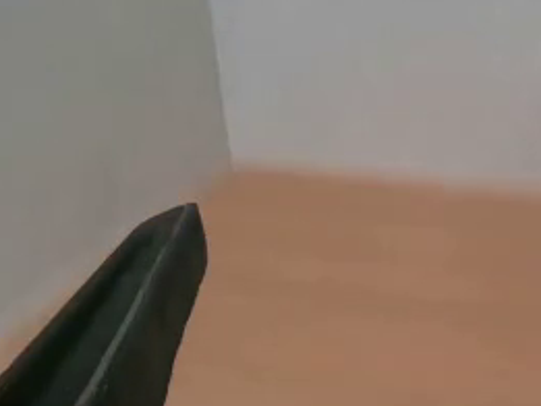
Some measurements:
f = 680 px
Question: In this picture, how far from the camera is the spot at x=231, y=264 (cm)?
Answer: ~80.8 centimeters

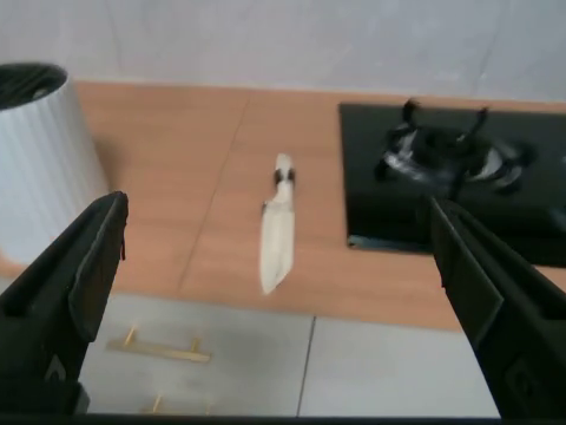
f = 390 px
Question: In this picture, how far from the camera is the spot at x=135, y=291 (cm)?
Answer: ~44.4 centimeters

